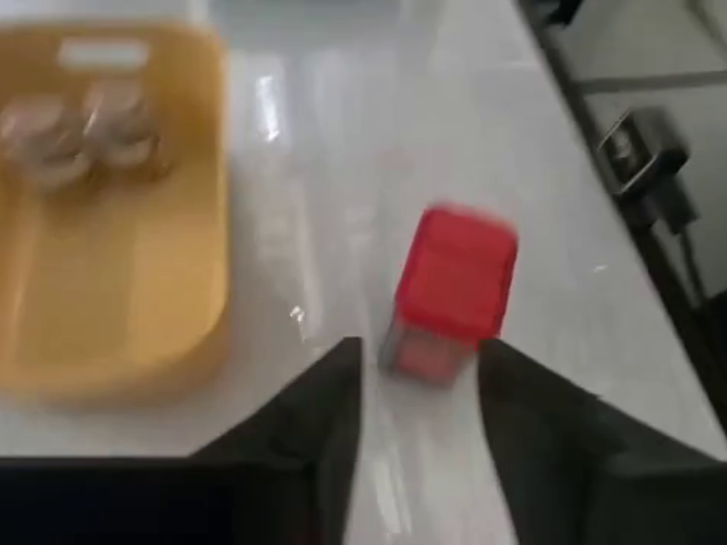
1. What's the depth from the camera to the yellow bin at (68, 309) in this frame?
0.272 m
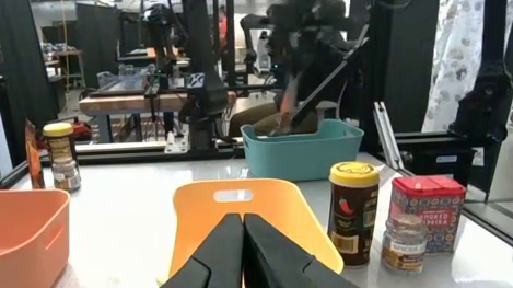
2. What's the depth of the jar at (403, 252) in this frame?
0.365 m
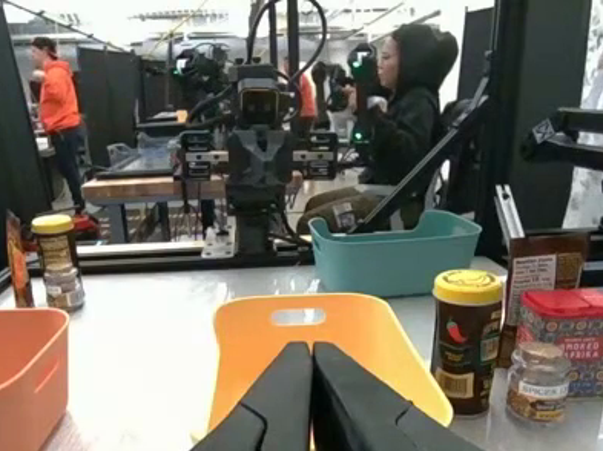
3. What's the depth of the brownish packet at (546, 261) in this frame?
0.420 m
